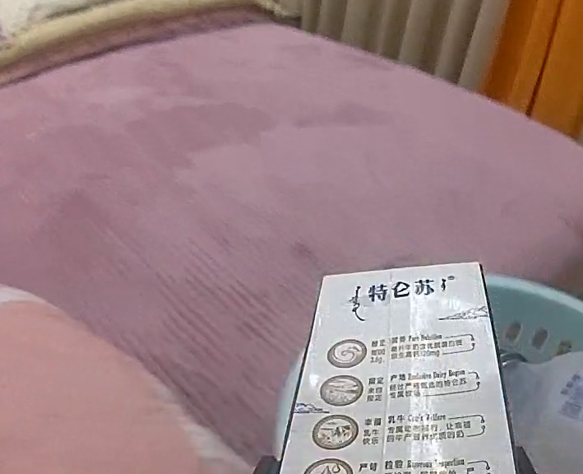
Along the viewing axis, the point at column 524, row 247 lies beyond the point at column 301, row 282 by 0.099 m.
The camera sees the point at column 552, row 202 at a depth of 0.794 m.
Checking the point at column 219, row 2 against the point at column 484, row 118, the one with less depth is the point at column 484, row 118.
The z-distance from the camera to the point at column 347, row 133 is 0.928 m.
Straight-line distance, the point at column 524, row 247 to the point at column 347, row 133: 0.398 m.
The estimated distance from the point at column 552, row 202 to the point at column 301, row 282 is 0.501 m.
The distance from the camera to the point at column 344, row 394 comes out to 0.124 m.
